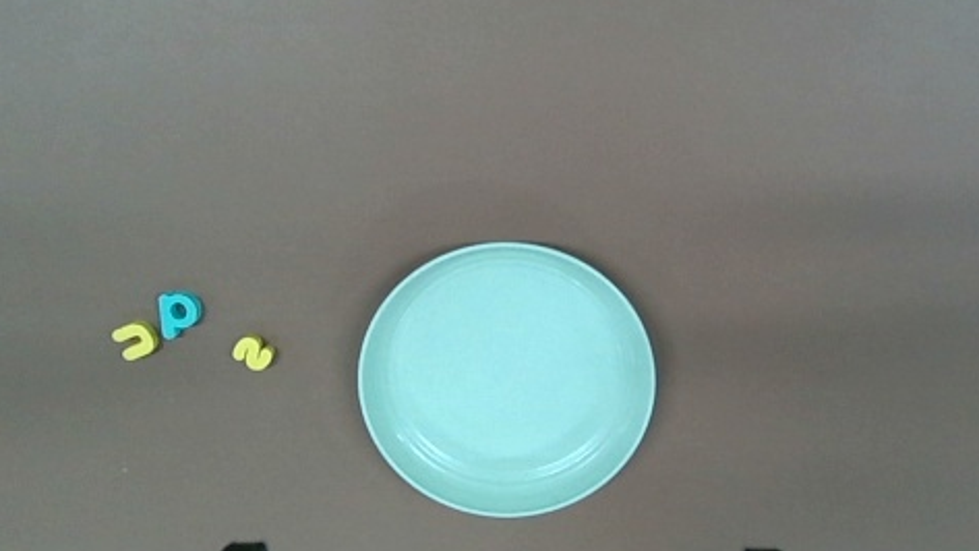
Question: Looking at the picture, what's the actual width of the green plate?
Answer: 198 millimeters

